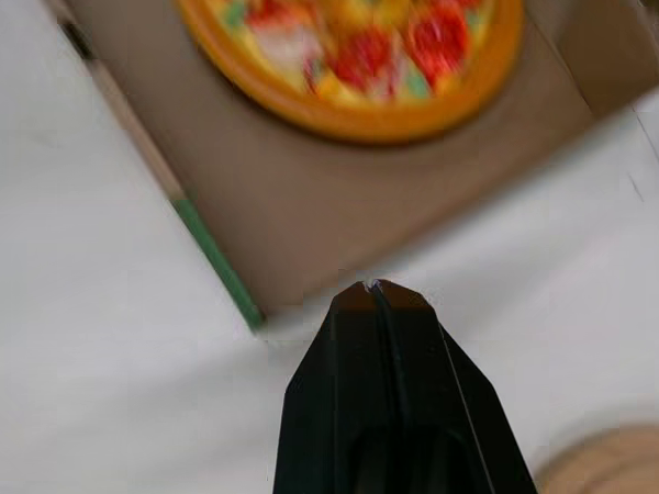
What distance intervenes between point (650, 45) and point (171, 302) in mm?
242

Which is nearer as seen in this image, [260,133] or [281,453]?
[281,453]

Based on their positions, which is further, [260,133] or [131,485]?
[260,133]

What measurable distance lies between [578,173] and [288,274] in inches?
6.24

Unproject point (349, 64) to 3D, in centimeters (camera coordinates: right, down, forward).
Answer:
(0.9, -8.5, 20.1)

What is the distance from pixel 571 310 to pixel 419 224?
0.277 ft

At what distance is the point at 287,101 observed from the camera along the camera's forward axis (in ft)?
0.626

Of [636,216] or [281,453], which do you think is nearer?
[281,453]

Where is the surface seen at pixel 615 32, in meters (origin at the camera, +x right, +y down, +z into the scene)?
(0.141, -0.106, 0.209)

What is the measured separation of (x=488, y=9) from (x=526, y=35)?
3.6cm

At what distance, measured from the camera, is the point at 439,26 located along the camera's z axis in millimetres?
213

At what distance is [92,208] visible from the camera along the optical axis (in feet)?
0.575

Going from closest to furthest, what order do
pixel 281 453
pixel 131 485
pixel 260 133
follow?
pixel 281 453 < pixel 131 485 < pixel 260 133

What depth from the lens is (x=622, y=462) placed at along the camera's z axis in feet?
0.604

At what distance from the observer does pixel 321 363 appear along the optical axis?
0.071 meters

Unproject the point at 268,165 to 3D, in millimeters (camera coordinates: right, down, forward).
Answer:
(-27, -37, 196)

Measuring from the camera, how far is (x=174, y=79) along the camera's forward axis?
19.6 cm

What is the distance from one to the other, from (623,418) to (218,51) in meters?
0.247

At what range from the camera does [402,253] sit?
198 millimetres

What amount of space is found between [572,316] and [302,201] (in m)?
0.140

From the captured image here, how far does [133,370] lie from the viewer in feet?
0.541

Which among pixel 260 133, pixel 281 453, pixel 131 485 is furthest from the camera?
pixel 260 133

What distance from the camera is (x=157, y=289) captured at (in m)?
0.173
